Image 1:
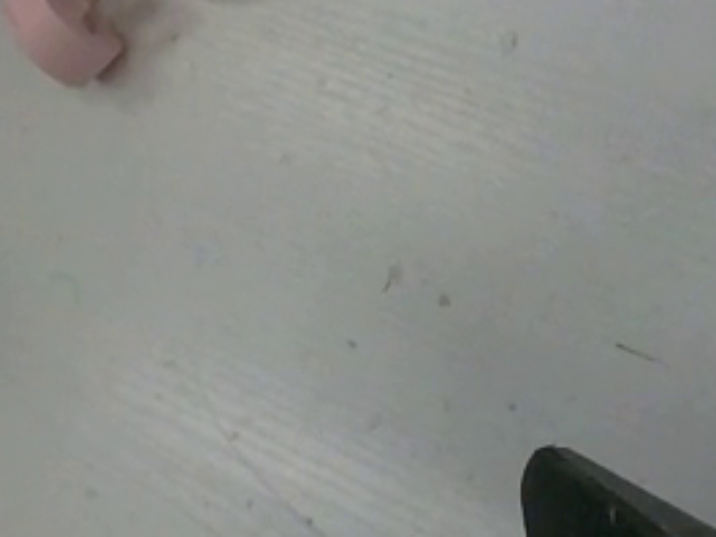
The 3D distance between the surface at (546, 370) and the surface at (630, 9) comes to 8.7 centimetres.
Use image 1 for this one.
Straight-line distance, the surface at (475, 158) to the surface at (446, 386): 5.7 centimetres.
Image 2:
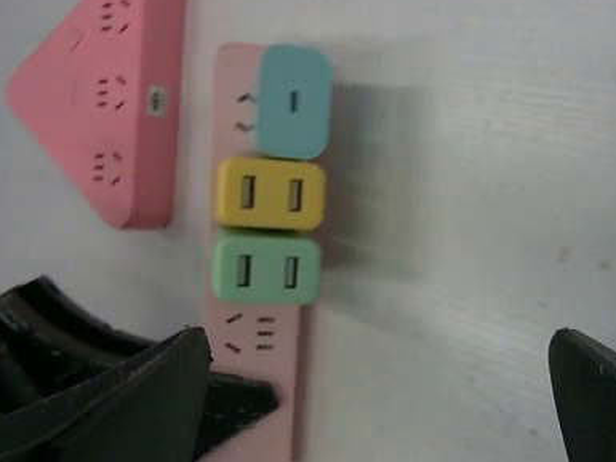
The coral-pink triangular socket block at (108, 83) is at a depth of 36.9 centimetres.
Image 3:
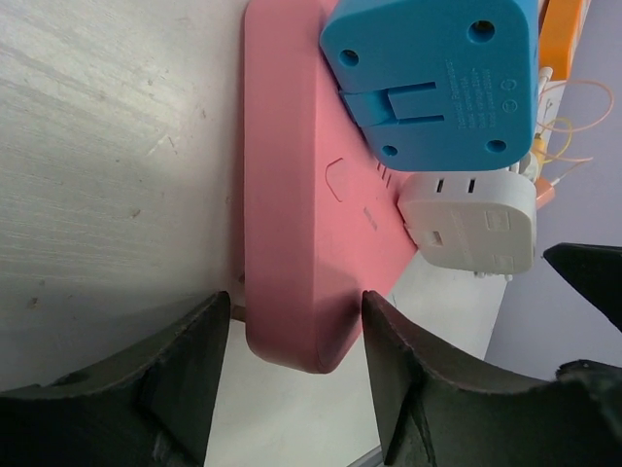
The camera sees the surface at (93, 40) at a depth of 9.8 centimetres.
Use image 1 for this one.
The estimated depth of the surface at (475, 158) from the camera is 27.3 centimetres.
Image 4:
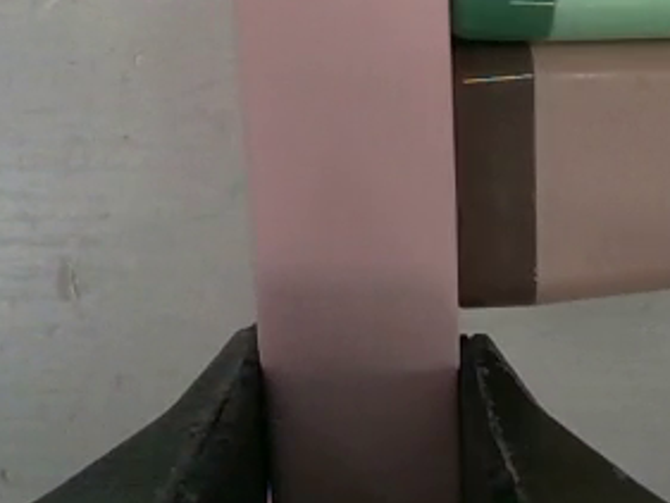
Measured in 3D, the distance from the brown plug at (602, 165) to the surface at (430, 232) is 3.2 centimetres.
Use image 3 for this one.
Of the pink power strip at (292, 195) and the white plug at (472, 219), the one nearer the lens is the pink power strip.
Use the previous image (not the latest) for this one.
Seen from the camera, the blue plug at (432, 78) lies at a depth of 10.4 centimetres.
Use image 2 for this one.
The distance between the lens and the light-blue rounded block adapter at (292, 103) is 24.4 centimetres.
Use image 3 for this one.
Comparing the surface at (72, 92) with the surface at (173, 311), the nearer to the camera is the surface at (72, 92).
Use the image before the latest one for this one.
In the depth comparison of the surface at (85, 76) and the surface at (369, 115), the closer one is the surface at (85, 76).
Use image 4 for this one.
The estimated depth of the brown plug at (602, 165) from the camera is 13.4 centimetres.
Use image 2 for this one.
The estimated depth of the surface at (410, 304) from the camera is 26.5 centimetres.
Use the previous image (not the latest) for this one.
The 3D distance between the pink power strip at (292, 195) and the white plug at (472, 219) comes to 8.4 centimetres.
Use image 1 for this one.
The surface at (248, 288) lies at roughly 29.5 centimetres from the camera.
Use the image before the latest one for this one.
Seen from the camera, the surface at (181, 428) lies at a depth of 9.0 centimetres.
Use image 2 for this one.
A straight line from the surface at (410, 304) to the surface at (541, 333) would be 6.0 centimetres long.
